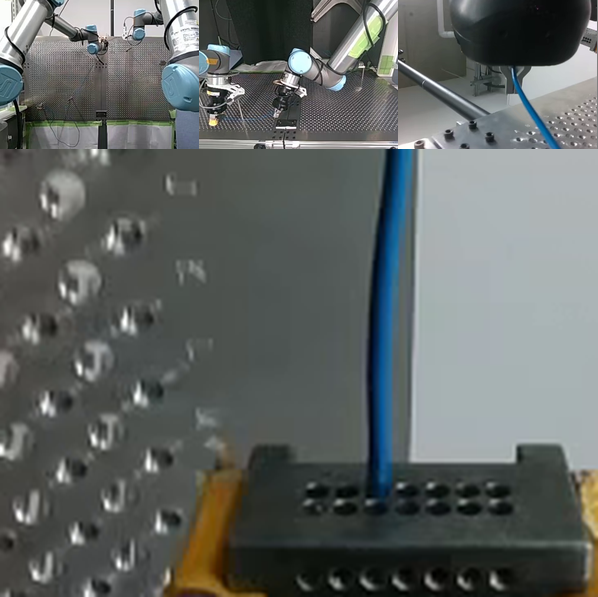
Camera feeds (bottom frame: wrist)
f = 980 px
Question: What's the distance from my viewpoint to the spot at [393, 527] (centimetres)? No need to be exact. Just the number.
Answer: 11

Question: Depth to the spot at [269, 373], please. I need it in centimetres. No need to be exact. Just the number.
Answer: 23

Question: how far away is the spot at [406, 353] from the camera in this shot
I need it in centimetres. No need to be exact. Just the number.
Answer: 23

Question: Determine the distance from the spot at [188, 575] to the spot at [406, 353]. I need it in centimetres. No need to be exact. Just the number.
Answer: 13

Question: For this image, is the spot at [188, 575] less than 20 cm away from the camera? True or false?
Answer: True

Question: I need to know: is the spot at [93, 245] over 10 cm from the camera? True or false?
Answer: True

